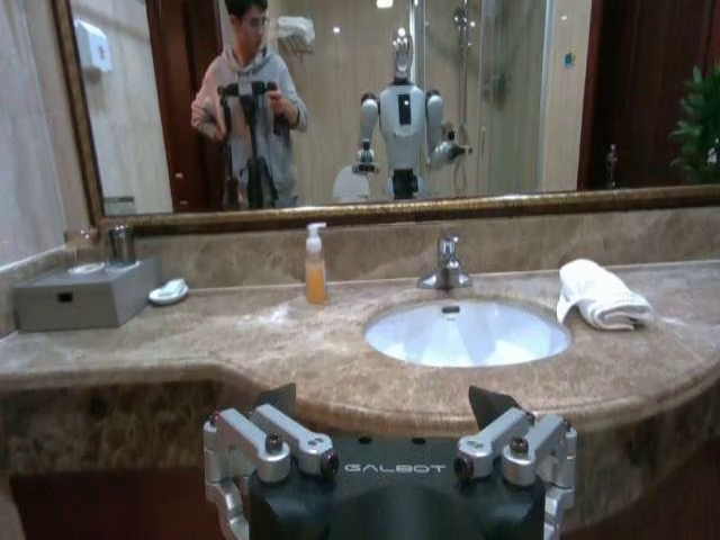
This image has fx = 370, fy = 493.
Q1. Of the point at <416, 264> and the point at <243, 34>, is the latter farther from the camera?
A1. Yep.

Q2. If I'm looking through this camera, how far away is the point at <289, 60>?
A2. Its depth is about 2.850 meters.

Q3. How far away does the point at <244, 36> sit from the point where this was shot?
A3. Roughly 1.853 meters from the viewpoint.

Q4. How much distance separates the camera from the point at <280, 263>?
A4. It's about 1.060 meters away.

